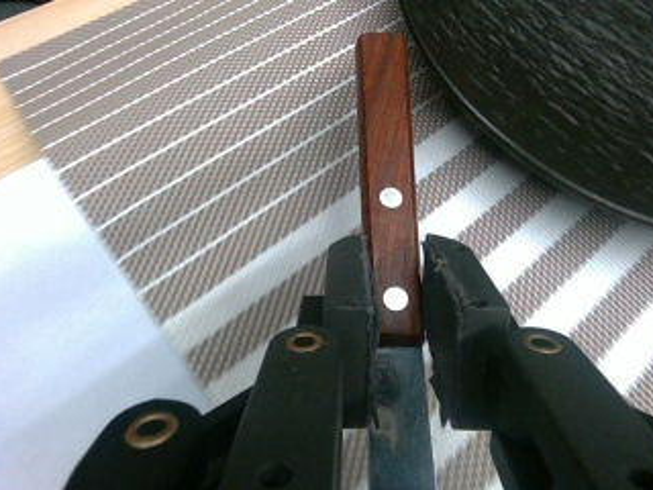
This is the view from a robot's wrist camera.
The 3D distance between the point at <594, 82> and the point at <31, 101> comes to 207 millimetres.
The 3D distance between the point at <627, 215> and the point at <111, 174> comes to 160 millimetres.
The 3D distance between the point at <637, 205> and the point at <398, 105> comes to 81 millimetres.
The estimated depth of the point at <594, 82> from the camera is 158 millimetres.
